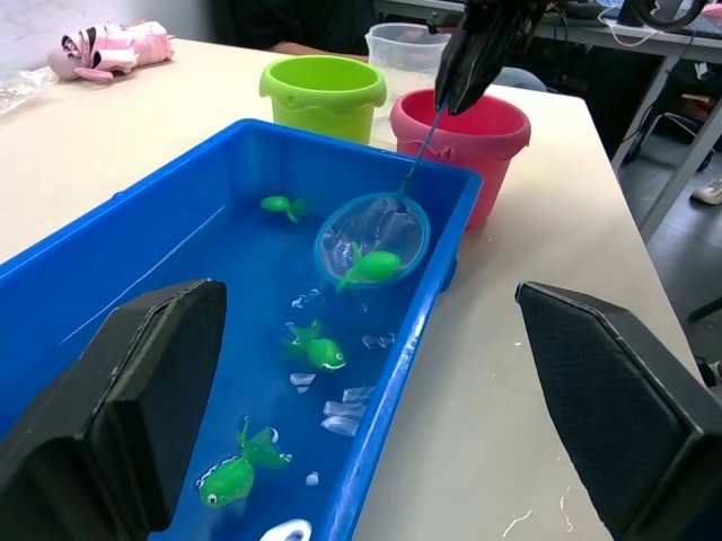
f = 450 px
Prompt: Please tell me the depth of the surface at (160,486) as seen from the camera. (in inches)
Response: Maybe 2.5 in.

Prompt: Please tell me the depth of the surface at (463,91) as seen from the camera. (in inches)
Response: Maybe 11.9 in.

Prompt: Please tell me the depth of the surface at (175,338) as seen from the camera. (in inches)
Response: Maybe 2.7 in.

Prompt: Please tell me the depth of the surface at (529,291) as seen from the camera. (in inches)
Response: Maybe 3.8 in.

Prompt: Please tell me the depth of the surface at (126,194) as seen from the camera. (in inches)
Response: Maybe 10.1 in.

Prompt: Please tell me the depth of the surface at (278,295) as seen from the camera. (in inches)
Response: Maybe 11.5 in.

